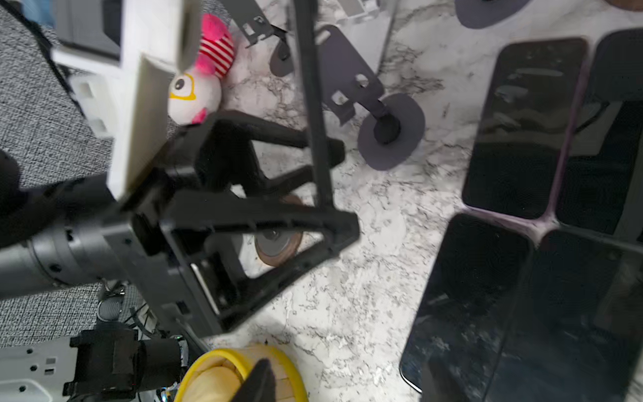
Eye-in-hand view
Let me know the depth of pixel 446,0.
I'd estimate 0.36m.
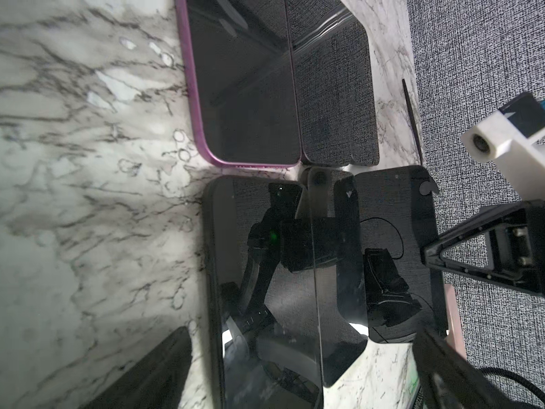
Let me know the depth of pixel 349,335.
I'd estimate 0.17m.
